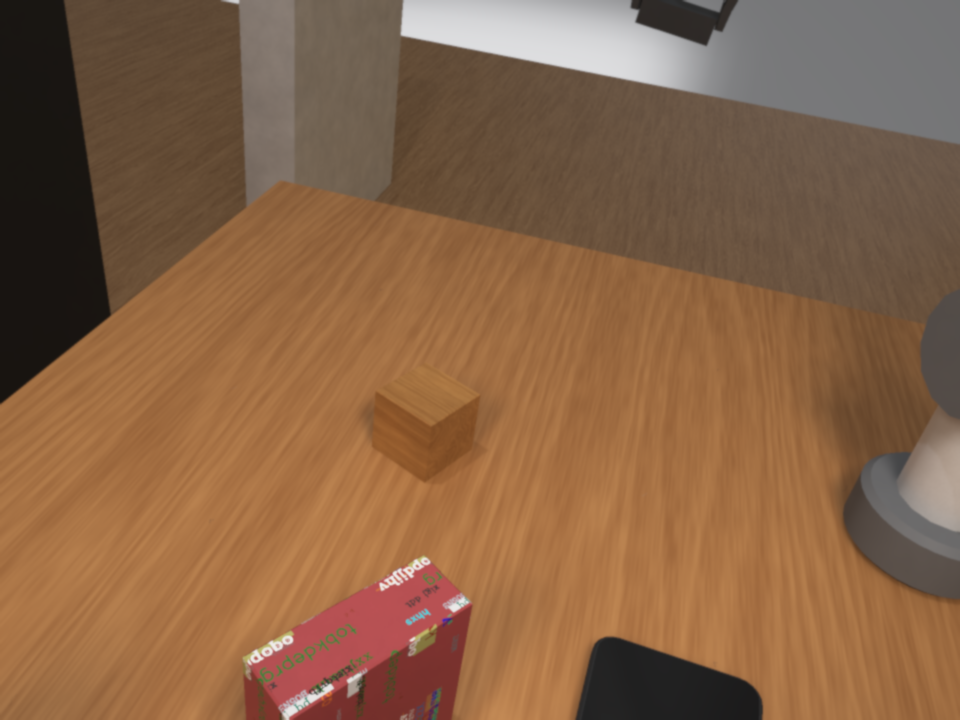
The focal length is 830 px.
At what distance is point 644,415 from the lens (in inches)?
21.47

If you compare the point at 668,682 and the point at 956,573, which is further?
the point at 956,573

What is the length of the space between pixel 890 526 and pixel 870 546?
0.020 m

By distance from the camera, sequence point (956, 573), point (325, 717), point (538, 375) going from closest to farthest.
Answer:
point (325, 717) < point (956, 573) < point (538, 375)

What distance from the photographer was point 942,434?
42.6 cm

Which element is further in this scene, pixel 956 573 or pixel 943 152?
pixel 943 152

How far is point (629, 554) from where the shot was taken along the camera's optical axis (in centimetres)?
44.2

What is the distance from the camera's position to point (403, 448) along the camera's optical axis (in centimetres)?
46.7

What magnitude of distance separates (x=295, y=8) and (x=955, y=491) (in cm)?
176.9

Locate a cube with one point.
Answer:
[424,421]

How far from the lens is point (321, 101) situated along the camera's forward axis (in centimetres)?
210.5

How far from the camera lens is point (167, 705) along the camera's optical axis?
1.117 feet

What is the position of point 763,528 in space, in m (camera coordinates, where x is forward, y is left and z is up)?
(0.471, -0.161, -0.096)

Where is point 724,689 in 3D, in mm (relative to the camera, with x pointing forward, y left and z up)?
(370, -109, -147)

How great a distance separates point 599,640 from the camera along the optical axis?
1.263 feet

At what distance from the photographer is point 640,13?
0.781m

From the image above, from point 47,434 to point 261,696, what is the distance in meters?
0.275

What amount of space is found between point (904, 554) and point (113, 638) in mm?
392
